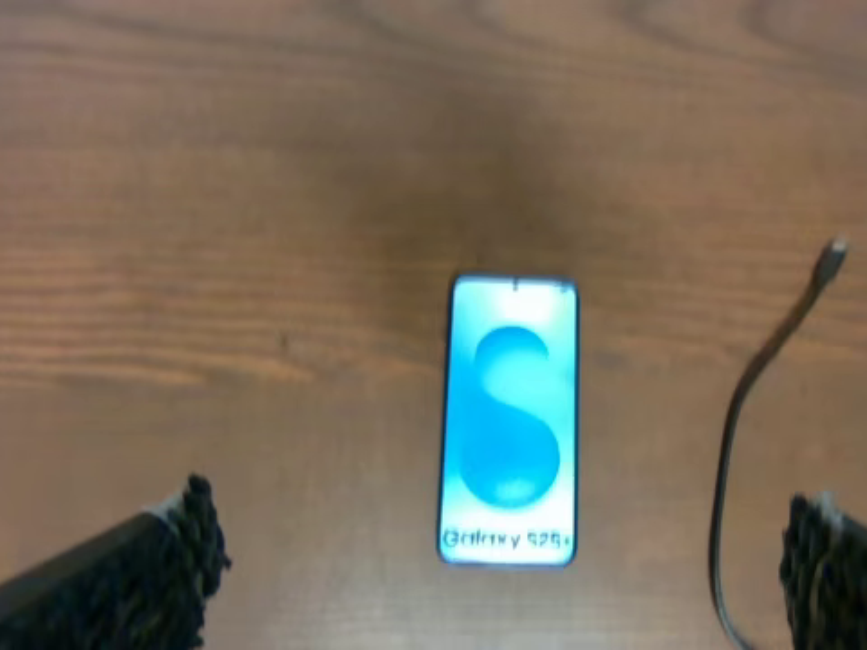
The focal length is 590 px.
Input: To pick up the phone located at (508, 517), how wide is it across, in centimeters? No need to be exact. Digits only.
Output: 7
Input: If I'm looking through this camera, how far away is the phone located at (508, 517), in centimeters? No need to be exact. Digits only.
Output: 32
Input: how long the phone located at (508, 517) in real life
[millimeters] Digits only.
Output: 159
